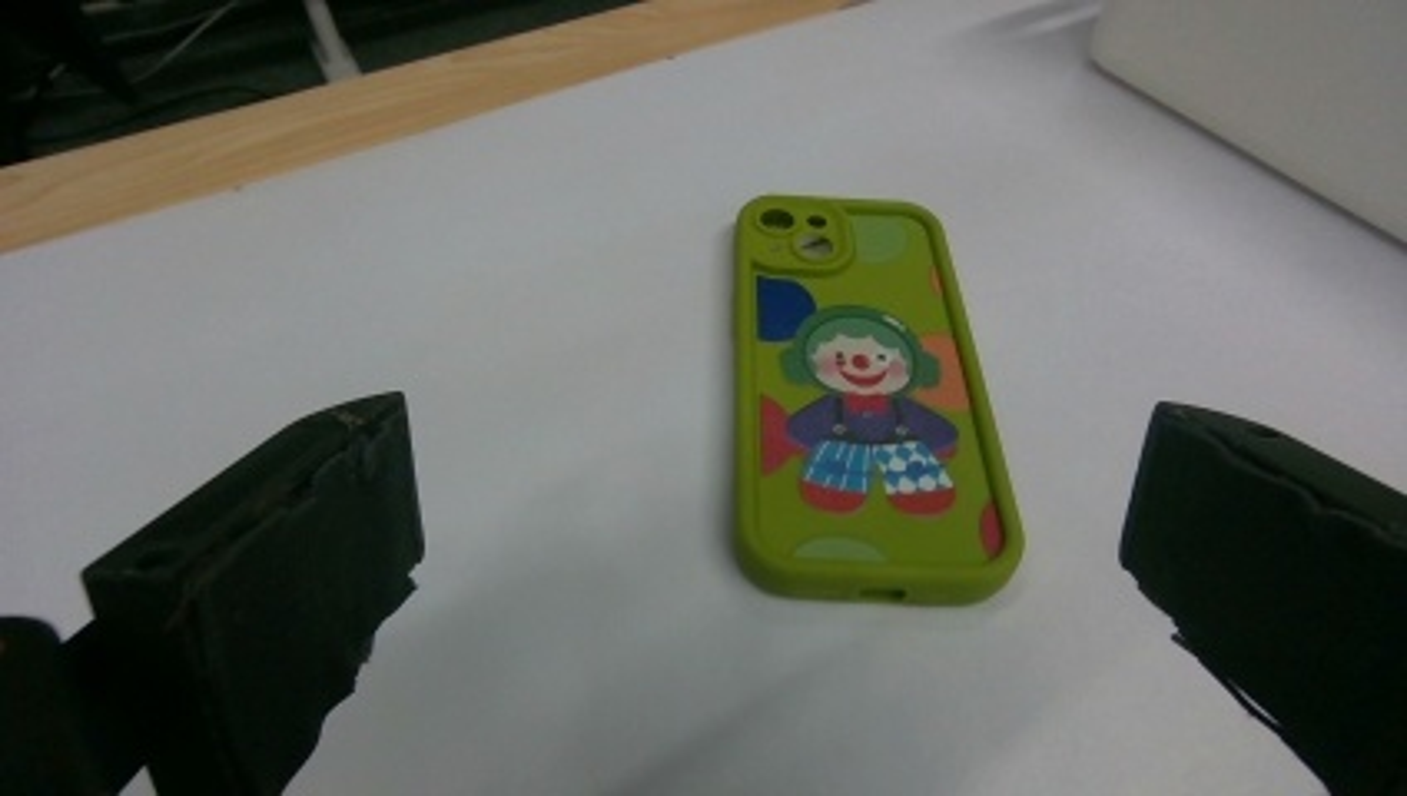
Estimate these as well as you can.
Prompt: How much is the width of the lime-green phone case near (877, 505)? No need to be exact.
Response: ~7 cm

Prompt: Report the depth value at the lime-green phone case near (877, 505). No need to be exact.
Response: ~19 cm

